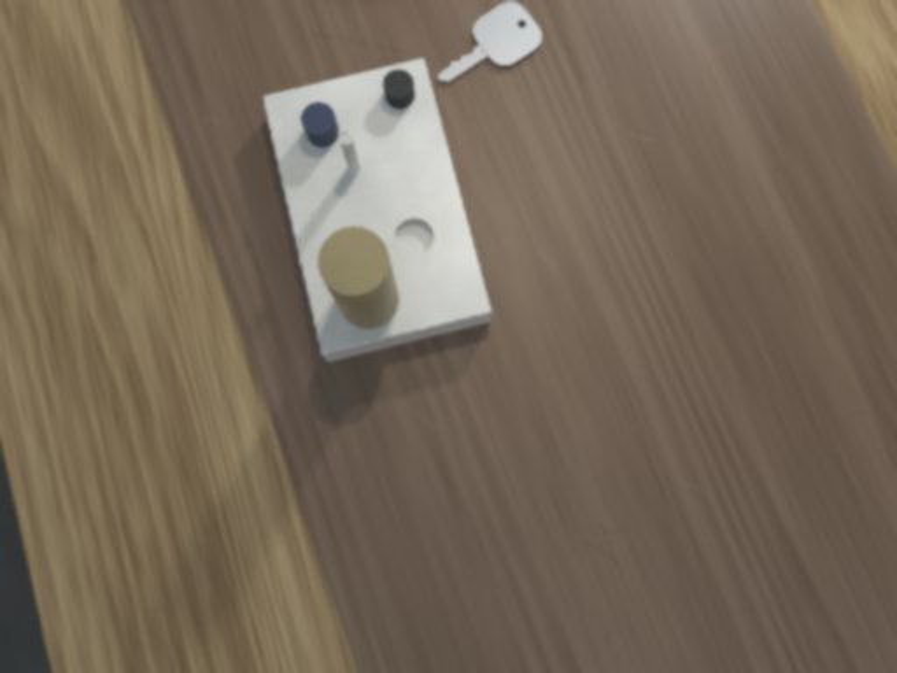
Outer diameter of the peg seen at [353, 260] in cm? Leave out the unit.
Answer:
2.6
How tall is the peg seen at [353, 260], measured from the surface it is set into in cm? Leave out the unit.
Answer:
6.0
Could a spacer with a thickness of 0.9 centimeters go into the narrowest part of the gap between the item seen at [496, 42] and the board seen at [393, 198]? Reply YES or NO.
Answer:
NO.
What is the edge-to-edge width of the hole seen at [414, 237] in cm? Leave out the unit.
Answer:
1.7
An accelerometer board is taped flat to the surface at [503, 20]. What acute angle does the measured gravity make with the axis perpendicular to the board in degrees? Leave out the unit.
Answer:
0
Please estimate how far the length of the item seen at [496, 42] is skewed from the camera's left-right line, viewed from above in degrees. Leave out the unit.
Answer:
35
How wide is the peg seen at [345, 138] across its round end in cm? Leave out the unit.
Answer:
0.5
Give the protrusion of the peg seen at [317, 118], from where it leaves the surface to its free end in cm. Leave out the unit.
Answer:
1.5
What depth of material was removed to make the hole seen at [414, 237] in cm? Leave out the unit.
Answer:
0.5
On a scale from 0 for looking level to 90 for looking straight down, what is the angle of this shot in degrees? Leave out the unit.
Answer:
79
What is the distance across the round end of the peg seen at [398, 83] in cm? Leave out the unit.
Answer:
1.3
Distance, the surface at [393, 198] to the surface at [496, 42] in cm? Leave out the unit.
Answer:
9.4
